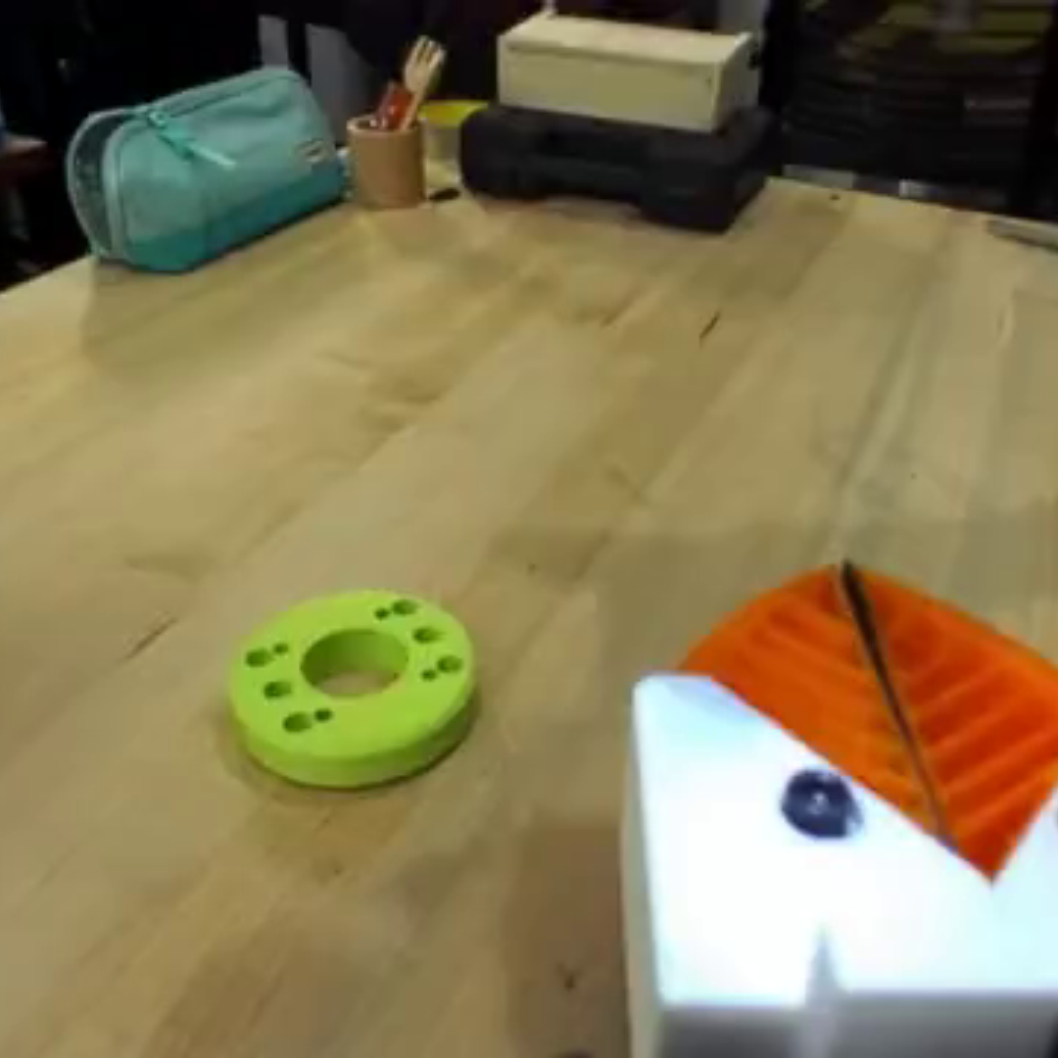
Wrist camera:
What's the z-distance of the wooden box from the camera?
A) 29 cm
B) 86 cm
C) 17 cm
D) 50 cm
B
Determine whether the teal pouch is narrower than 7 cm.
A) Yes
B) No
B
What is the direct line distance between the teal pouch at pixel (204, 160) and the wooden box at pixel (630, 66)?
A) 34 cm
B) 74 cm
A
